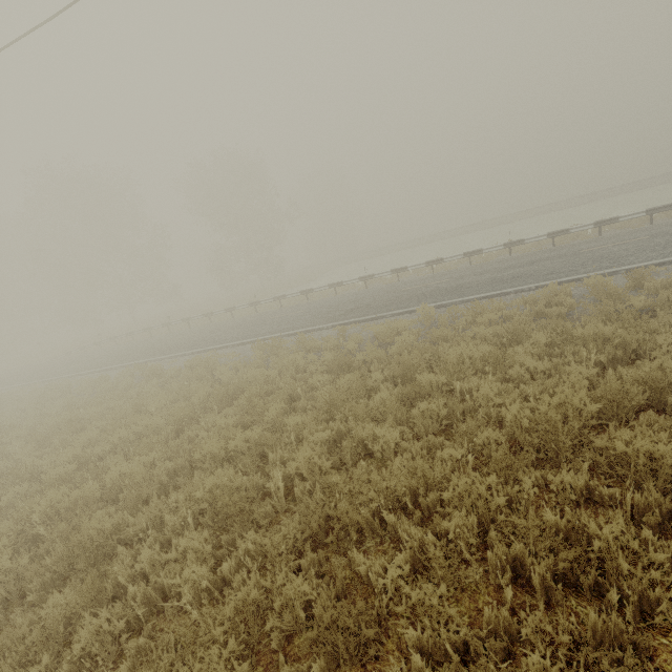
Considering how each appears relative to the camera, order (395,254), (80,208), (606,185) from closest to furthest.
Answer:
1. (80,208)
2. (395,254)
3. (606,185)

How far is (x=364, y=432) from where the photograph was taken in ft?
18.5

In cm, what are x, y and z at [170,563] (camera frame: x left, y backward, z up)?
(209, -424, -287)

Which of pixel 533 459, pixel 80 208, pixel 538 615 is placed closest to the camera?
pixel 538 615

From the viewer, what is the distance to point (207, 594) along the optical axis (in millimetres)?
3840

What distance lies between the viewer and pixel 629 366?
5.65 metres

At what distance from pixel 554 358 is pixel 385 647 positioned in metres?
5.66

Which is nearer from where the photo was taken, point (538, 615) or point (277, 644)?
point (538, 615)

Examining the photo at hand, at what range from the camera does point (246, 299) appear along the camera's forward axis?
3297 centimetres

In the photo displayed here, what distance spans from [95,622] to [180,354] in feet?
47.1

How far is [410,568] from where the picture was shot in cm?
347

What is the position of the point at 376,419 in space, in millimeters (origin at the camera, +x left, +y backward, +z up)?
(-742, -6164, -1531)

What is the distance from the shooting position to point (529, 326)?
334 inches

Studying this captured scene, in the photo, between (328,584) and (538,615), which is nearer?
(538,615)

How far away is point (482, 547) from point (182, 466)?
5.39 m

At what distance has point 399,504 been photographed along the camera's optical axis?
4.25 meters

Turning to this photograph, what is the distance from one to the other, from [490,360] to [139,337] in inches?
1224

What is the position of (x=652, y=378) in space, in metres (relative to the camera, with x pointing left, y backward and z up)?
(-4.46, -4.73, -0.60)

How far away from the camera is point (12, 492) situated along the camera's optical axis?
21.8 ft

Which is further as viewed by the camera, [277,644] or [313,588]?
[313,588]

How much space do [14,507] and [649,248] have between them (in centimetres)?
1892
